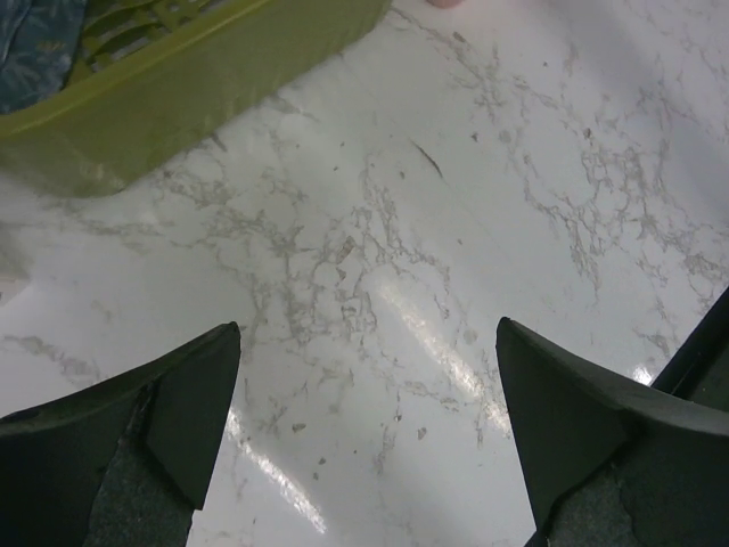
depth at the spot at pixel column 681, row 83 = 49.4 cm
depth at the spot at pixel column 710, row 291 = 47.2 cm
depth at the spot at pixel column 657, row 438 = 6.5 cm
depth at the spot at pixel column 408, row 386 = 38.0 cm
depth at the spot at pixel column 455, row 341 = 39.5 cm
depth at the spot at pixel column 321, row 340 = 36.6 cm
